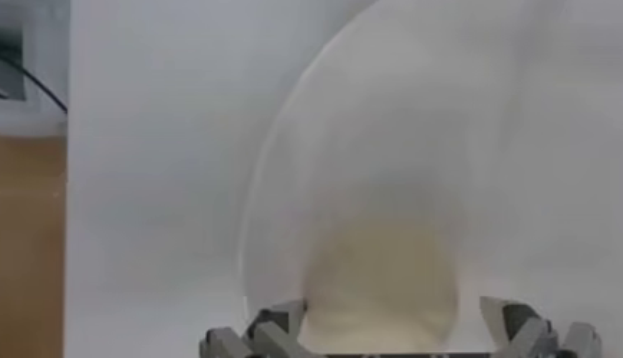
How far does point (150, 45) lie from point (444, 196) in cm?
16.8

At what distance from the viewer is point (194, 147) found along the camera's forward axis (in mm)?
251

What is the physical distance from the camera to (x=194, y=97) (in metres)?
0.251

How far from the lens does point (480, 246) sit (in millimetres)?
244

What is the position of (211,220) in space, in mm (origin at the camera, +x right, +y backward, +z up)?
(-50, -251, -22)

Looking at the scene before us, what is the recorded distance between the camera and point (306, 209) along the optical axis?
240 millimetres

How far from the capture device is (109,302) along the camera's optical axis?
0.253 metres

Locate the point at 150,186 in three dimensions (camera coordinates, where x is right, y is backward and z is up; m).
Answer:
(-0.081, -0.252, -0.004)

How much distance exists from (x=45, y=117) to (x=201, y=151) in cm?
69.1

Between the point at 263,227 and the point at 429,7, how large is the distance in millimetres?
133

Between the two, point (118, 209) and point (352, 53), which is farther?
point (118, 209)

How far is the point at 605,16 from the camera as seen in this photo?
22.6 cm

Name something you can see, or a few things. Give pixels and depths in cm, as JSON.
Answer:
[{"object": "baozi", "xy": [383, 272], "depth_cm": 24.1}]

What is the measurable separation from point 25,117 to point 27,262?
0.391 metres

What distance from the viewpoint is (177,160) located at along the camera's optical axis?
252 mm

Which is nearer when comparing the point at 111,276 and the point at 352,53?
the point at 352,53

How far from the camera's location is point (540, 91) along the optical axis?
0.238 meters
